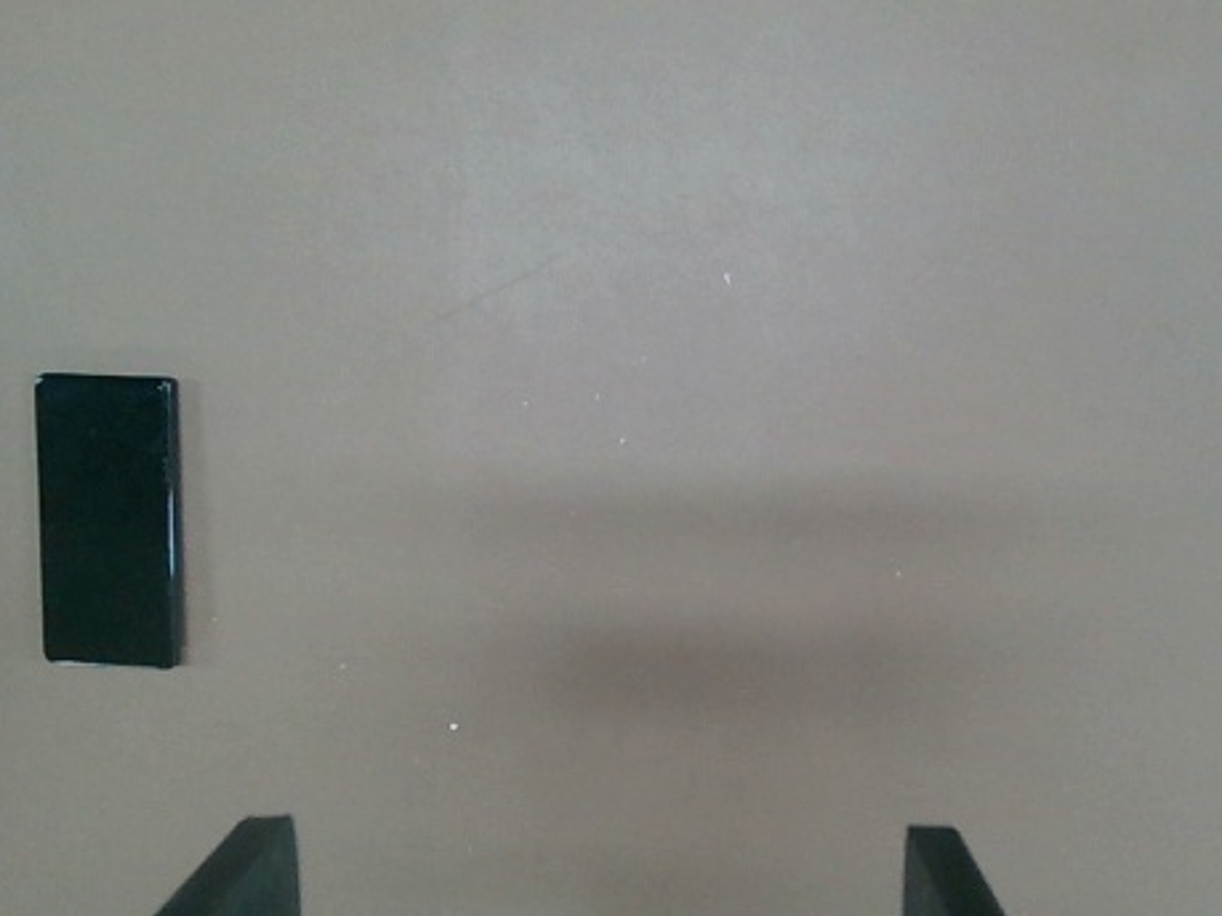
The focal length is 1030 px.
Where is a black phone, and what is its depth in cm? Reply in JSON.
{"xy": [102, 427], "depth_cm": 54.3}
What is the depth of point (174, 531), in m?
0.552
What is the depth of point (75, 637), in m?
0.561
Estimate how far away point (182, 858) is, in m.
0.584
